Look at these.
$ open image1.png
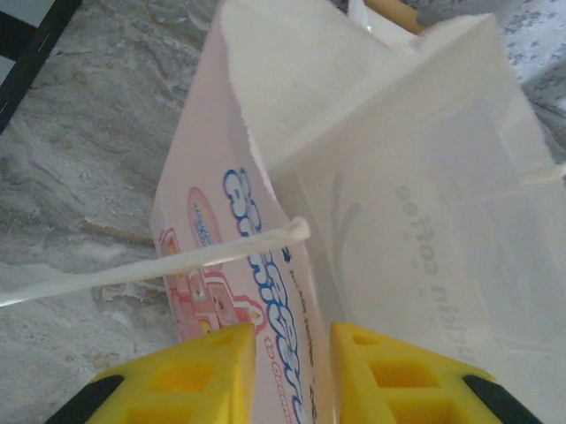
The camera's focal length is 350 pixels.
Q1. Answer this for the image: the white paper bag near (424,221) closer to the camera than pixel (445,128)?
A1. no

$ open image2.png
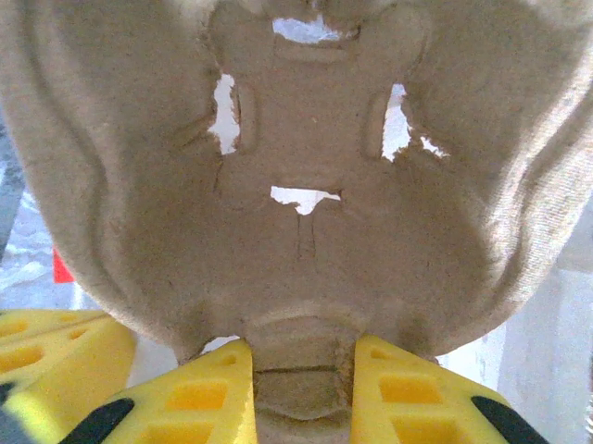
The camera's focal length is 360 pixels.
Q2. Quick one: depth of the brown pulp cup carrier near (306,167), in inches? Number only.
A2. 4.1

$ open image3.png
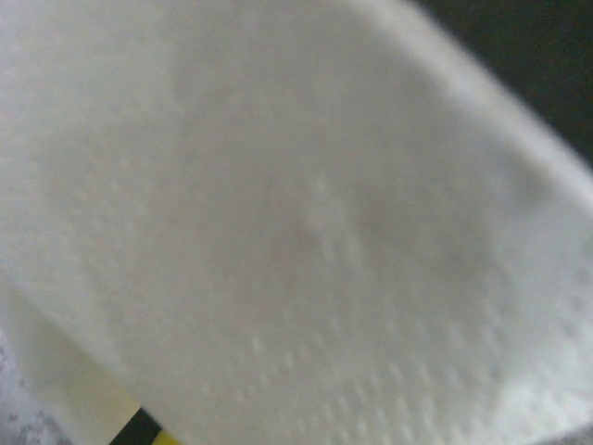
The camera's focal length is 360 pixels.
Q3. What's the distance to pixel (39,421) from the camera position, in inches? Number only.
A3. 21.4

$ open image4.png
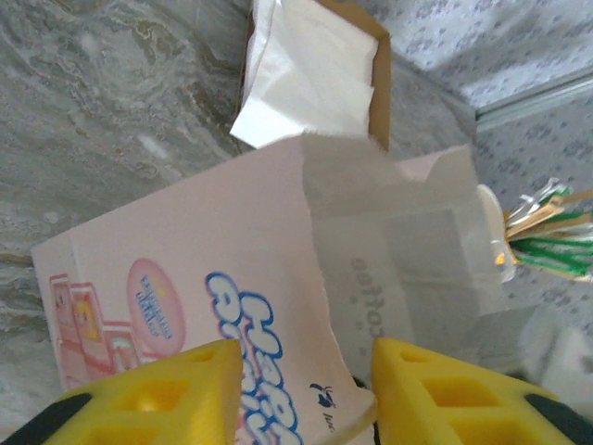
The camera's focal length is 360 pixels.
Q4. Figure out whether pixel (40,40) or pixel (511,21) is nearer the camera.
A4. pixel (40,40)

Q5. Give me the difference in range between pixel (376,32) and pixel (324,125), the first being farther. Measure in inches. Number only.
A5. 4.3

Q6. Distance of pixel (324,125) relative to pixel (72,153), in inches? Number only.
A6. 10.5

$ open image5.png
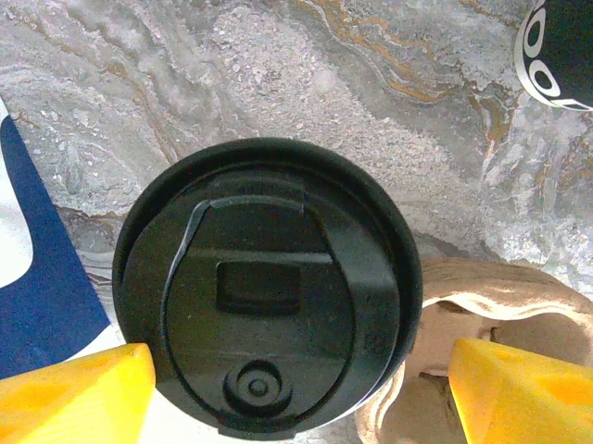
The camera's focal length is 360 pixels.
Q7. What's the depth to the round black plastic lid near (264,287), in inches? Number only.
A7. 3.4

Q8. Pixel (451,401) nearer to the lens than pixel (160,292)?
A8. no

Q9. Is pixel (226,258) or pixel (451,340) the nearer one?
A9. pixel (226,258)

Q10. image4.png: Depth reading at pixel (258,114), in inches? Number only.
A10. 15.1

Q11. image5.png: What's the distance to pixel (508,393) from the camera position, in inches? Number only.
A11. 2.7

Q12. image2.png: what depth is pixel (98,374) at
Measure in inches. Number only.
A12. 4.0

